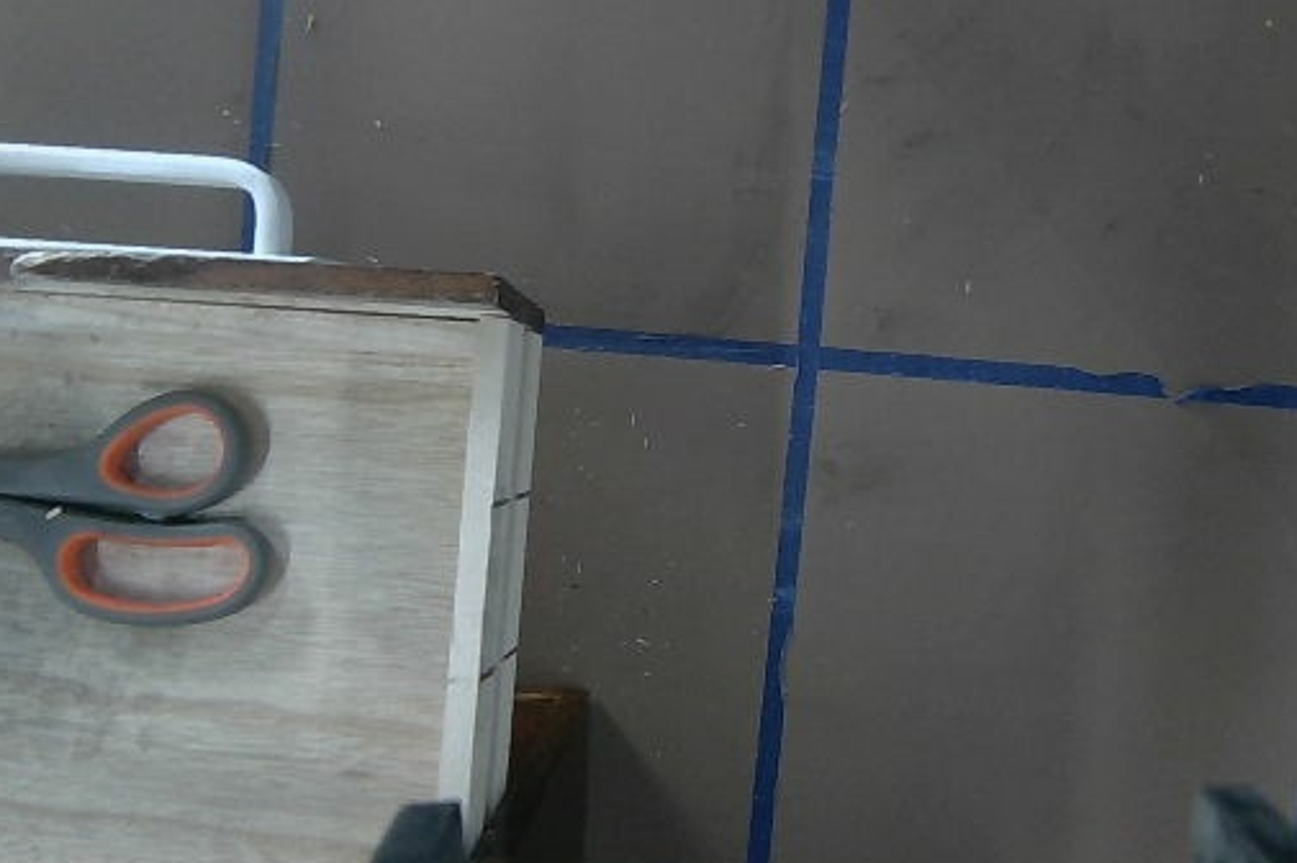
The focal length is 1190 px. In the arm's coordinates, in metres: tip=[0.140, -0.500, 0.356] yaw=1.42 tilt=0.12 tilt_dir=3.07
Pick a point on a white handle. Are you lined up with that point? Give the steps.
White handle: at (26, 157)
Where the gripper would land: (777, 539)
Gap right in the image ≈ -0.242 m
Gap up in the image ≈ 0.143 m
Image right, in the arm's axes = (cos(yaw), sin(yaw)) = (cos(1.42), sin(1.42)) = (0.150, 0.989)
Image up, in the arm's axes = (-sin(yaw), cos(yaw)) = (-0.989, 0.150)
Move = gap right × image right + gap up × image up = -0.242 × (0.150, 0.989) + 0.143 × (-0.989, 0.150) = (-0.178, -0.218) m
New position = tip + move = (0.140, -0.500) + (-0.178, -0.218) = (-0.038, -0.718) m
Length of the move = √((-0.178)² + (-0.218)²) = 0.281 m
Lined up (within 0.02 m)? 0.281 ≥ 0.02, so no
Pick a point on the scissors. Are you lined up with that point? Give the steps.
Scissors: at (124, 561)
Where the gripper would land: (777, 539)
Gap right in the image ≈ -0.220 m
Gap up in the image ≈ 0.011 m
Image right, in the arm's axes = (cos(yaw), sin(yaw)) = (cos(1.42), sin(1.42)) = (0.150, 0.989)
Image up, in the arm's axes = (-sin(yaw), cos(yaw)) = (-0.989, 0.150)
Move = gap right × image right + gap up × image up = -0.220 × (0.150, 0.989) + 0.011 × (-0.989, 0.150) = (-0.044, -0.216) m
New position = tip + move = (0.140, -0.500) + (-0.044, -0.216) = (0.096, -0.716) m
Length of the move = √((-0.044)² + (-0.216)²) = 0.220 m
Lined up (within 0.02 m)? 0.220 ≥ 0.02, so no
